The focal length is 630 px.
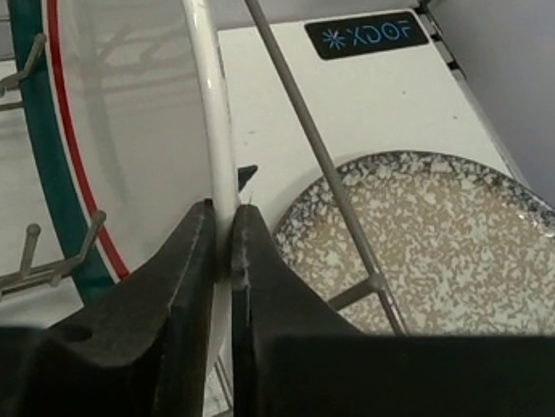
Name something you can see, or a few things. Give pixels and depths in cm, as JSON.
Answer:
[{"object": "speckled grey plate", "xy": [460, 255], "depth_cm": 42.5}, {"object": "teal-rimmed plate", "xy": [123, 45], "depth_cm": 19.7}, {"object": "worktop", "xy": [380, 102], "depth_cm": 46.2}]

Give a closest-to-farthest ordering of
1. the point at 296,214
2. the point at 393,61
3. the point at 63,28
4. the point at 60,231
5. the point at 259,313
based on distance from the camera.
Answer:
the point at 259,313
the point at 63,28
the point at 60,231
the point at 296,214
the point at 393,61

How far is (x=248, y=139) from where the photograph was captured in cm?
40.4

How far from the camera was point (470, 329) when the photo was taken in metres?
0.403

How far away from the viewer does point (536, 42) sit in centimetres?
48.6

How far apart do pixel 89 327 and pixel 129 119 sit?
0.445 ft

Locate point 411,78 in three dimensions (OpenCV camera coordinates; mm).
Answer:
(103, -101, 484)

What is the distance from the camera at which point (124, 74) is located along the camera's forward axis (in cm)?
20.1

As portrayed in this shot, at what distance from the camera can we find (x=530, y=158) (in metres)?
0.516

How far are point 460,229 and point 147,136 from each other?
11.41 inches

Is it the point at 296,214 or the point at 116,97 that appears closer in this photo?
the point at 116,97

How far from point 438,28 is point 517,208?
0.648 ft

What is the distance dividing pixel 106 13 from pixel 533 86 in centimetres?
39.6

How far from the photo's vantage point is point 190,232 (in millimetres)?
122

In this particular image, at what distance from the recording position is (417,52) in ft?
1.641

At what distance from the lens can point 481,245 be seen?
0.434 metres

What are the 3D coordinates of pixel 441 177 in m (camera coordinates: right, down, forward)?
(0.112, -0.021, 0.434)

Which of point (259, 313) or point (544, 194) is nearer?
point (259, 313)
